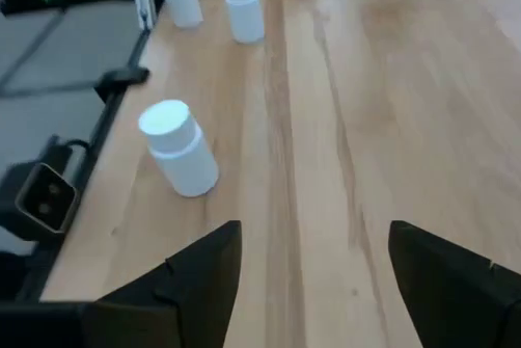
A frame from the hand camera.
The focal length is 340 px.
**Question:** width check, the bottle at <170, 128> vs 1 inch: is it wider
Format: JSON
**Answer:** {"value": true}

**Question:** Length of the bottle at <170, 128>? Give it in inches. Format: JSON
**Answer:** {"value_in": 3.0}

